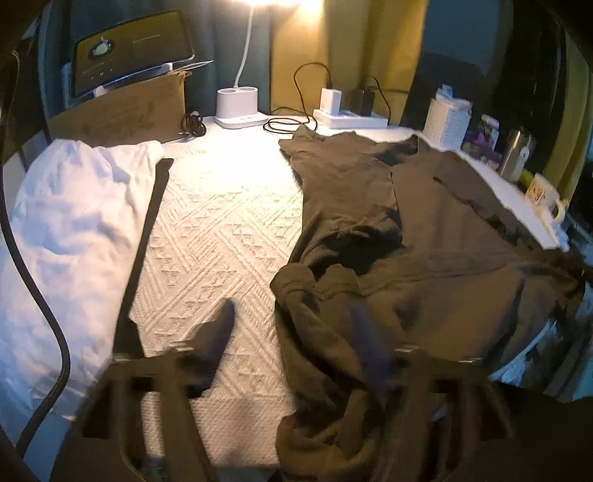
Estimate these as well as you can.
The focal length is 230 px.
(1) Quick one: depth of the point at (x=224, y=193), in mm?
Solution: The point at (x=224, y=193) sits about 245 mm away.
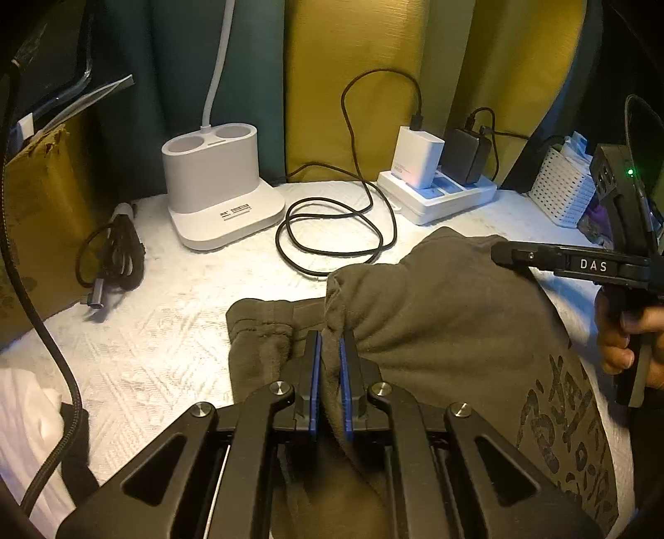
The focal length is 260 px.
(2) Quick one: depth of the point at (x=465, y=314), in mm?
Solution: The point at (x=465, y=314) sits about 144 mm away.
